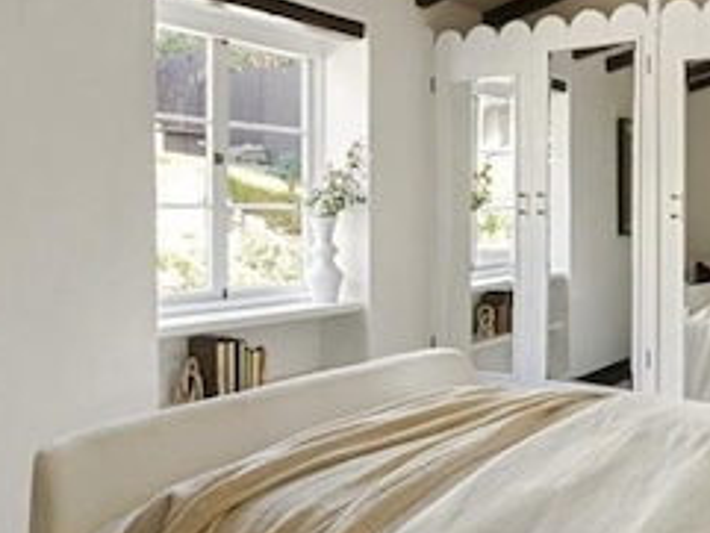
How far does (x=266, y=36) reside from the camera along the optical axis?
3.74 m

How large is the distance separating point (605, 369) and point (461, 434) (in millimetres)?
2595

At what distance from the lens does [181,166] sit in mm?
3414

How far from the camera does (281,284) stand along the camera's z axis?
12.9ft

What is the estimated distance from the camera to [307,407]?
204cm

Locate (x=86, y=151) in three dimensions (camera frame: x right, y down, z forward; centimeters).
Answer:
(-86, -37, 279)

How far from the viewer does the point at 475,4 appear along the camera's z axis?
465 cm

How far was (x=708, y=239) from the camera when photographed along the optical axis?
12.7 ft

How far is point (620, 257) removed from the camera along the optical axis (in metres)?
4.16

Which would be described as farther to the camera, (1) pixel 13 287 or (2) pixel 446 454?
(1) pixel 13 287

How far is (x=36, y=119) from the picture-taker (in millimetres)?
2636

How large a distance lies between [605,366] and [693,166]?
3.41ft

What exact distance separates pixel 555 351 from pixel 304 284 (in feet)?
4.17

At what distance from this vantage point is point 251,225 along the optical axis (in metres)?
3.76

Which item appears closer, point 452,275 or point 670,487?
point 670,487

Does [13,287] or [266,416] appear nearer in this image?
[266,416]

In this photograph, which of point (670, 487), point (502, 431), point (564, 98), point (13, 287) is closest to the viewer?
point (670, 487)

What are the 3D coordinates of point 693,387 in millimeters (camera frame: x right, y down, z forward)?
(1489, 522, 3983)

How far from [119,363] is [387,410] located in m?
1.24

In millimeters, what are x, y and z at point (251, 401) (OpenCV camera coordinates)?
(-223, 287, 1927)

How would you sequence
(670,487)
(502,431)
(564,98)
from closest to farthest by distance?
(670,487) → (502,431) → (564,98)

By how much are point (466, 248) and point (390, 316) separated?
0.57 metres

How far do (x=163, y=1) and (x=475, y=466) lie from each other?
2.27 metres
